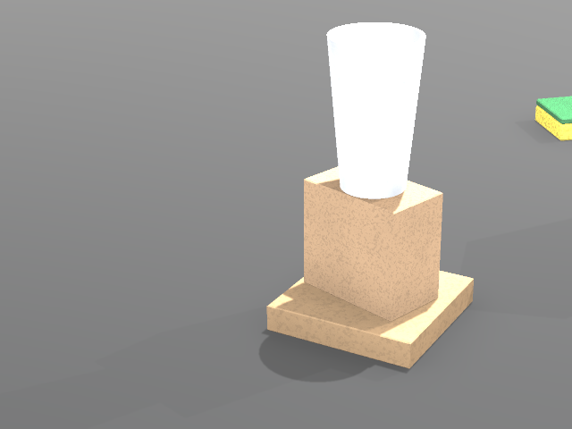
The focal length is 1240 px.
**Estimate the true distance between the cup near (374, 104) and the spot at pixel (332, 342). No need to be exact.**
Around 17 centimeters

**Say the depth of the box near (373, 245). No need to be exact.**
Around 86 centimeters

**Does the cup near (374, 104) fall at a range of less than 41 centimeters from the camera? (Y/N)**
N

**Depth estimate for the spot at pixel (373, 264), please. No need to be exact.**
Around 86 centimeters

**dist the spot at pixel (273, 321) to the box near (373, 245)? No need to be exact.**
Around 10 centimeters

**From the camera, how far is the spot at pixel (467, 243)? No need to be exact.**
Around 103 centimeters

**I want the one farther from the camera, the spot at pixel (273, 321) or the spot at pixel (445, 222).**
The spot at pixel (445, 222)

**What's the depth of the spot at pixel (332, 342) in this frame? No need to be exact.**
Around 87 centimeters

